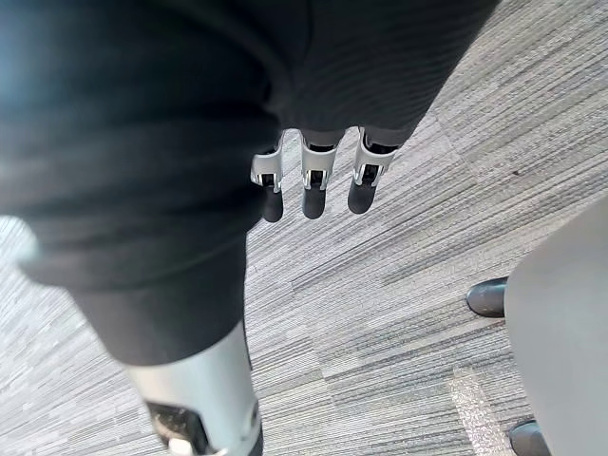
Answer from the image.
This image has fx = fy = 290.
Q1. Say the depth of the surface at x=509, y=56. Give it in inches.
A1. roughly 20.4 in

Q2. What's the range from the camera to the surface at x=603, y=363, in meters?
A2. roughly 0.152 m

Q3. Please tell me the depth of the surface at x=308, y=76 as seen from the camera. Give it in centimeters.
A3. roughly 6.9 cm

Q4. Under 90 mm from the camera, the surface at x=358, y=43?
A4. yes

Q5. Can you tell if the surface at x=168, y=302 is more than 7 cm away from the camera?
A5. no

